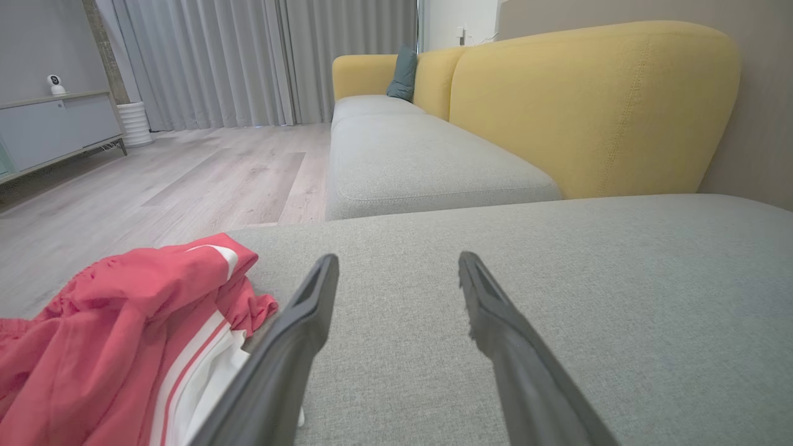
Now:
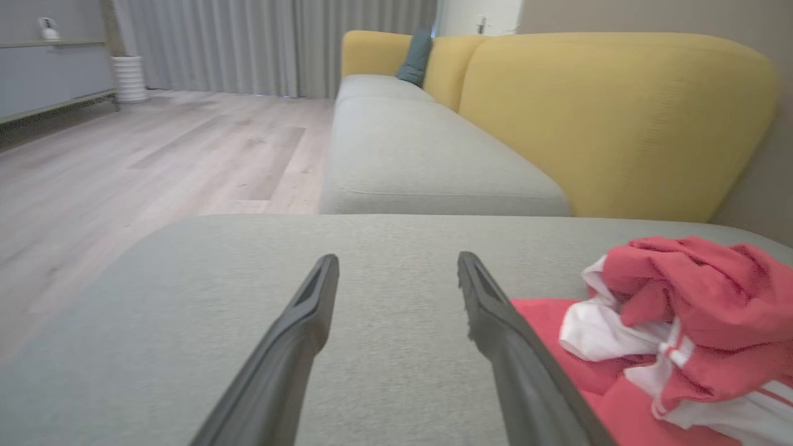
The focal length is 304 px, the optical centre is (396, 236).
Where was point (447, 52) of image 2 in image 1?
[432, 66]
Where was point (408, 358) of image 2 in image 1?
[414, 322]
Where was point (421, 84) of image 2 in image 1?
[411, 99]
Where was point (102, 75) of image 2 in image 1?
[108, 123]
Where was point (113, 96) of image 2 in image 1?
[119, 142]
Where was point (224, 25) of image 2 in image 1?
[219, 65]
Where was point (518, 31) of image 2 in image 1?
[496, 38]
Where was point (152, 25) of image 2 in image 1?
[151, 72]
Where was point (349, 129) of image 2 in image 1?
[346, 146]
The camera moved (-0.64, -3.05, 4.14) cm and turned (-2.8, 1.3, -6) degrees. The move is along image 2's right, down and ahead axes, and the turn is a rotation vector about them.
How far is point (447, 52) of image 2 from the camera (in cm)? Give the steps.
In image 1: (432, 66)
Lens distortion: small
Without the rotation = (432, 66) rotated by (2.8, -1.3, 6) degrees = (445, 51)
Parallax in x = 445 - 447 = -2 px, too small to triangulate
Depth by eye ~ 174.4 cm
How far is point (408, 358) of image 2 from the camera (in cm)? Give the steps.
In image 1: (414, 322)
Lens distortion: small
Without the rotation = (414, 322) rotated by (2.8, -1.3, 6) degrees = (399, 307)
Parallax in y = 307 - 358 = -51 px
Pixels from centre = 307 - 236 = 71 px
Depth = (focal length * move down - pixels from centre * move ahead) / parallax = (304 * (-3.05) - 71 * 4.14) / (-51) = (-927.2 - 293.94) / (-51) = -1221.14 / (-51) = 23.9 cm
